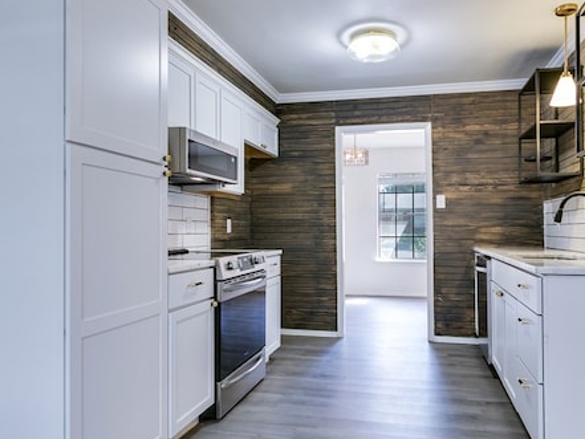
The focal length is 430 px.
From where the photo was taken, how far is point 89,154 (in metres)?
1.62

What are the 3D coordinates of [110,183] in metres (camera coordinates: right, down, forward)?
(-0.69, -0.14, 1.73)

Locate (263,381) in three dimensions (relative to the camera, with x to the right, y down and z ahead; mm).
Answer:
(-203, 1179, 3157)

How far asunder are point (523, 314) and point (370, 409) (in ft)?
3.59

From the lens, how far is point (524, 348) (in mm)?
2073

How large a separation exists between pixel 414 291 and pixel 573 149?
4.06m

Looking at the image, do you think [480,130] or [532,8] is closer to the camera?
[532,8]

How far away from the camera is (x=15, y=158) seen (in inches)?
62.4

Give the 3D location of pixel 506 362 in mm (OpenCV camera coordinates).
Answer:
(1320, 884, 2554)

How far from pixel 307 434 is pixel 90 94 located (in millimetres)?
1930

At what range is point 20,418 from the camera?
5.13ft

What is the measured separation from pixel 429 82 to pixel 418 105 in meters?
0.24

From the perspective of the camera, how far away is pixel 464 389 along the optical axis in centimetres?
286

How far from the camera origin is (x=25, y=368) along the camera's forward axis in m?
1.56

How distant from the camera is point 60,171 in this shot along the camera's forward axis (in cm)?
153

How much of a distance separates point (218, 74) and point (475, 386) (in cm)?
291

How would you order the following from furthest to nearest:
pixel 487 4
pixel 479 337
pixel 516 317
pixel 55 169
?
pixel 479 337
pixel 487 4
pixel 516 317
pixel 55 169

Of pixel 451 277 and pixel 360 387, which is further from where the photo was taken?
pixel 451 277

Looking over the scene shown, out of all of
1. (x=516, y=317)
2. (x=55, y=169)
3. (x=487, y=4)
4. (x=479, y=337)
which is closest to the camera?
(x=55, y=169)

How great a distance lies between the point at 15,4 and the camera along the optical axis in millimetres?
1588

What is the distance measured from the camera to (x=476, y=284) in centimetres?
367

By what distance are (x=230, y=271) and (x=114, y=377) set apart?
1.05 meters

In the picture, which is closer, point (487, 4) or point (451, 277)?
point (487, 4)
